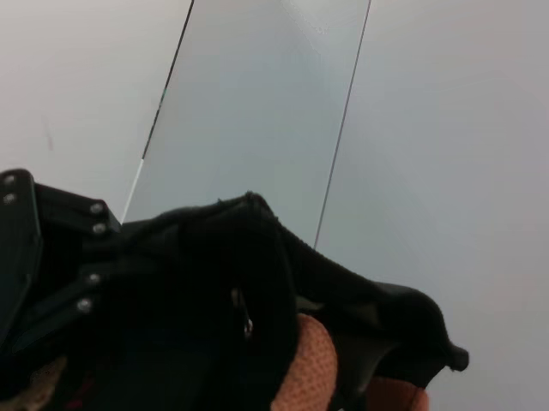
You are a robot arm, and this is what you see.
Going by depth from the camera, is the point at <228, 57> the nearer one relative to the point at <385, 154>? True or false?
false
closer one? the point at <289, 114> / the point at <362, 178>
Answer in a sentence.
The point at <362, 178> sits closer.
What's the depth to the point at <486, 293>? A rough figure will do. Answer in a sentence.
The depth is 0.51 meters.
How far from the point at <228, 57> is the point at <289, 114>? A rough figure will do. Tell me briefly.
Somewhere around 0.18 meters.
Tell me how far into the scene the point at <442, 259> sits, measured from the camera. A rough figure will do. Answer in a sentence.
It's about 0.54 meters away.
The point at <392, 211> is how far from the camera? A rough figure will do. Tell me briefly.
Around 0.59 meters.
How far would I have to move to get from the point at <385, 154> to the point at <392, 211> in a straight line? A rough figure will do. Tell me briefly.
0.07 meters
